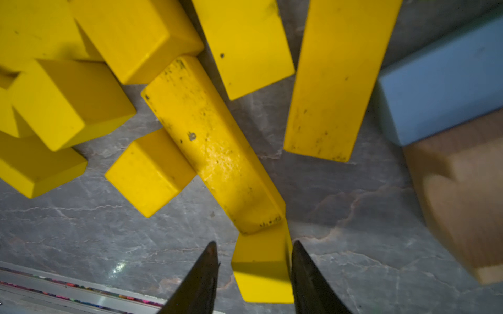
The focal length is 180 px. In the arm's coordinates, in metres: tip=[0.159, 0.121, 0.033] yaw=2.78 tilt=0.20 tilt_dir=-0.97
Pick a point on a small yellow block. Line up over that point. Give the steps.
Small yellow block: at (261, 269)
Where the gripper would land: (253, 253)
Offset right in the image ≈ 0.005 m
Offset up in the image ≈ 0.000 m
Image right, in the arm's axes = (cos(yaw), sin(yaw)) = (cos(2.78), sin(2.78)) = (-0.935, 0.354)
Image up, in the arm's axes = (-sin(yaw), cos(yaw)) = (-0.354, -0.935)
Move = offset right × image right + offset up × image up = 0.005 × (-0.935, 0.354) + 0.000 × (-0.354, -0.935) = (-0.005, 0.002) m
New position = tip + move = (0.159, 0.121) + (-0.005, 0.002) = (0.154, 0.123) m
Length of the move = √((-0.005)² + 0.002²) = 0.005 m
Lined up before the move (within 0.02 m)? 0.005 < 0.02, so yes
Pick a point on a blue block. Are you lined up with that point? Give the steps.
Blue block: at (441, 81)
Where the gripper would land: (253, 253)
Offset right in the image ≈ 0.065 m
Offset up in the image ≈ 0.081 m
Image right, in the arm's axes = (cos(yaw), sin(yaw)) = (cos(2.78), sin(2.78)) = (-0.935, 0.354)
Image up, in the arm's axes = (-sin(yaw), cos(yaw)) = (-0.354, -0.935)
Move = offset right × image right + offset up × image up = 0.065 × (-0.935, 0.354) + 0.081 × (-0.354, -0.935) = (-0.089, -0.053) m
New position = tip + move = (0.159, 0.121) + (-0.089, -0.053) = (0.070, 0.068) m
Length of the move = √((-0.089)² + (-0.053)²) = 0.104 m
Lined up (within 0.02 m)? 0.104 ≥ 0.02, so no
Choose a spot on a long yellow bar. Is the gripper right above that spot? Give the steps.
Long yellow bar: at (212, 147)
Where the gripper would land: (253, 253)
Offset right in the image ≈ -0.023 m
Offset up in the image ≈ 0.052 m
Image right, in the arm's axes = (cos(yaw), sin(yaw)) = (cos(2.78), sin(2.78)) = (-0.935, 0.354)
Image up, in the arm's axes = (-sin(yaw), cos(yaw)) = (-0.354, -0.935)
Move = offset right × image right + offset up × image up = -0.023 × (-0.935, 0.354) + 0.052 × (-0.354, -0.935) = (0.003, -0.057) m
New position = tip + move = (0.159, 0.121) + (0.003, -0.057) = (0.162, 0.064) m
Length of the move = √(0.003² + (-0.057)²) = 0.057 m
Lined up (within 0.02 m)? 0.057 ≥ 0.02, so no
